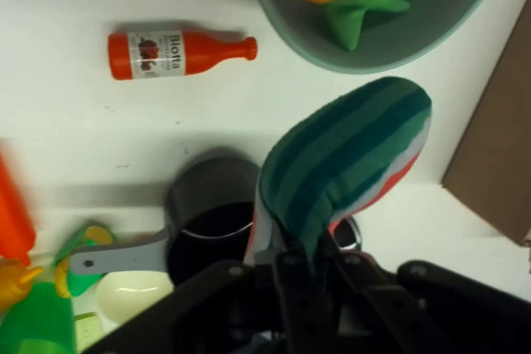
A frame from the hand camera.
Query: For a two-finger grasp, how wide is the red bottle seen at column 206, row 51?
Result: 3.2 centimetres
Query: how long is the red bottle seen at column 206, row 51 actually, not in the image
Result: 10.9 centimetres
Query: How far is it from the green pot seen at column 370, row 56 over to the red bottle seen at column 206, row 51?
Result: 11.3 centimetres
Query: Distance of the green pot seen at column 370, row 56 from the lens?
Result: 26.4 centimetres
